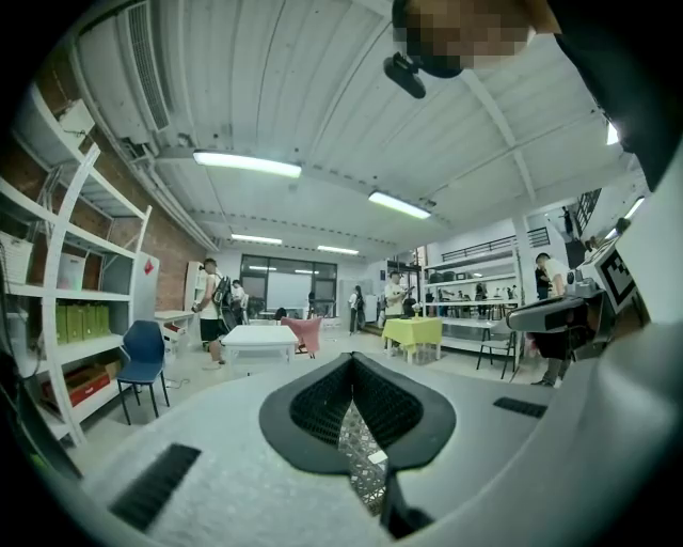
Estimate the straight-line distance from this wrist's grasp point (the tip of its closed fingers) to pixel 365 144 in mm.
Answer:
2179

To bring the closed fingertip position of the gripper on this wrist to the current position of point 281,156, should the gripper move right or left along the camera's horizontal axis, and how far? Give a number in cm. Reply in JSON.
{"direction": "left", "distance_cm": 85.5}

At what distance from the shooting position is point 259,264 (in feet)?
16.04

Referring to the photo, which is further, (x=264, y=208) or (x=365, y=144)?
(x=264, y=208)

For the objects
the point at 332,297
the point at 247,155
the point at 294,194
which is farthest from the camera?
the point at 332,297

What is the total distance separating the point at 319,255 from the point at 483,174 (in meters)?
5.11

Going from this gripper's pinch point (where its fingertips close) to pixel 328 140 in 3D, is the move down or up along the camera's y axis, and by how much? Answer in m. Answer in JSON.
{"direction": "up", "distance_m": 1.595}

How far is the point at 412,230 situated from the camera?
3834 mm

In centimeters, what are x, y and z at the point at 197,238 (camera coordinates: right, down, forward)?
(-376.7, -88.7, 316.4)

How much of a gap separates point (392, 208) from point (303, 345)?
2.91m

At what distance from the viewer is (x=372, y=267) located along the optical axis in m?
6.60

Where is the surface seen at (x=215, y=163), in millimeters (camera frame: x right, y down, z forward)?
(-1413, -1178, 1233)

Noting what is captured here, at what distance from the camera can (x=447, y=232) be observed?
3.65 meters

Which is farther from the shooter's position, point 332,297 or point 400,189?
point 332,297

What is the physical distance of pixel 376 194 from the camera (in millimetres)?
2032

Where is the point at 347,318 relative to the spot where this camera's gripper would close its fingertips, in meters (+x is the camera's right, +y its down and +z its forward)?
(0.004, 1.513, 5.349)

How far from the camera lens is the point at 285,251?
5256 millimetres

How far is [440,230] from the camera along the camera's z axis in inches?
142.78

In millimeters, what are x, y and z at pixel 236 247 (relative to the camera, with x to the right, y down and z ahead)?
(-3550, -851, 4542)

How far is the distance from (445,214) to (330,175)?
2.50 metres

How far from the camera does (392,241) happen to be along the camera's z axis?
4.76 metres

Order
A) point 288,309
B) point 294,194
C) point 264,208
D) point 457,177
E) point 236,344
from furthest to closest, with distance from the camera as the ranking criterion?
point 288,309 > point 264,208 > point 294,194 > point 457,177 > point 236,344

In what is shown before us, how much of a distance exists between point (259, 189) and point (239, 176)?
41.0 centimetres

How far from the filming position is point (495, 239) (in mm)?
5648

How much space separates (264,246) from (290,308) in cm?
227.0

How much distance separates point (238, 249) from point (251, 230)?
1266 millimetres
